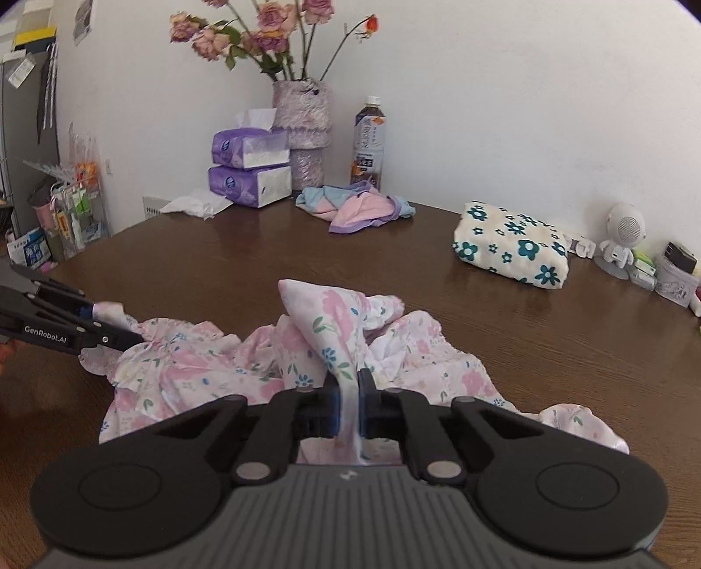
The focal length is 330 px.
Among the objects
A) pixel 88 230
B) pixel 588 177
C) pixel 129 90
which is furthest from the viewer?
pixel 88 230

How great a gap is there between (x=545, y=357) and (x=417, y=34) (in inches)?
24.30

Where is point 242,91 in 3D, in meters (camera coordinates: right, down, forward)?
(-0.294, -0.561, 0.736)

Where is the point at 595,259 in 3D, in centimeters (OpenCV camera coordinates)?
(46.8, -6.9, 49.6)

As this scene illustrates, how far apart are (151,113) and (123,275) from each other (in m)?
0.997

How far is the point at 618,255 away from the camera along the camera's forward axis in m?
0.453

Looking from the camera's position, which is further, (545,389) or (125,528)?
(545,389)

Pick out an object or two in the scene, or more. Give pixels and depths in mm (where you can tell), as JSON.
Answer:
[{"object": "vase", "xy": [302, 127], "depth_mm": 586}, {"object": "pink floral garment", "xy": [306, 350]}]

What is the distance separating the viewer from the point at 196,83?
789 mm

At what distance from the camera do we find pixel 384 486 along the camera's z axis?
0.052 metres

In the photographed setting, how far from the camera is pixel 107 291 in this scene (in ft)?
1.065

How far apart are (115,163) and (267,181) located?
1268 millimetres

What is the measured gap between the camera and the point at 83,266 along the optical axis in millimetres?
372

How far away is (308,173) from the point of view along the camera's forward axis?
659 millimetres

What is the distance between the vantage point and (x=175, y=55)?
0.769 meters

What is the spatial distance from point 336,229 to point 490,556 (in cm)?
47.1

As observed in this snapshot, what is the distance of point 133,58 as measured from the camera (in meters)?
0.854

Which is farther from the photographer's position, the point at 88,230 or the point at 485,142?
the point at 88,230
